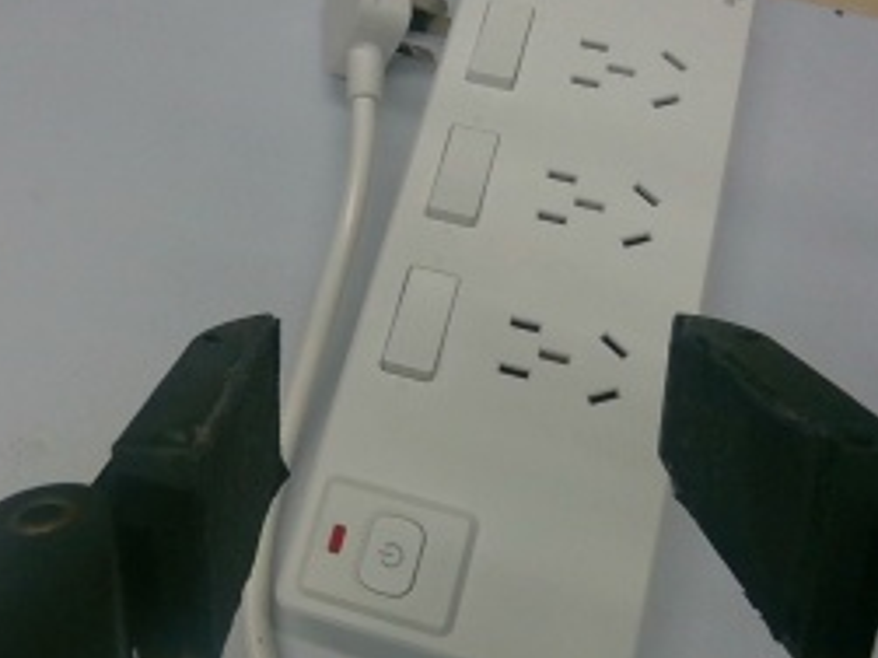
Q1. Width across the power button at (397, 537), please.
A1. About 0.013 m

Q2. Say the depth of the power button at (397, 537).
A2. About 0.181 m

